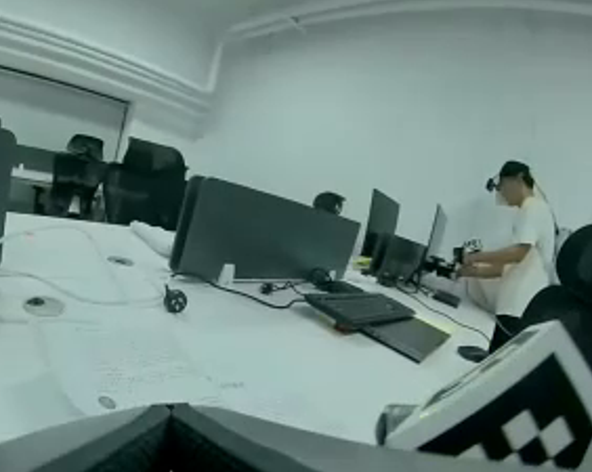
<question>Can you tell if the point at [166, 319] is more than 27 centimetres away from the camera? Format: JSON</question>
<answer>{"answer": true}</answer>
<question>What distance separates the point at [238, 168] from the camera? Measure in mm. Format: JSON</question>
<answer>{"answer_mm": 3438}</answer>
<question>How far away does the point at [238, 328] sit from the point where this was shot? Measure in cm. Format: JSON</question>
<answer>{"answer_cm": 56.2}</answer>
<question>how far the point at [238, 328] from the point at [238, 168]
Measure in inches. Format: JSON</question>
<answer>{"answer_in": 120.4}</answer>
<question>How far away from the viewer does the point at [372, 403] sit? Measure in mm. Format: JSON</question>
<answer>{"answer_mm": 463}</answer>
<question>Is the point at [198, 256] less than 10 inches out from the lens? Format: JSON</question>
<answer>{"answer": false}</answer>
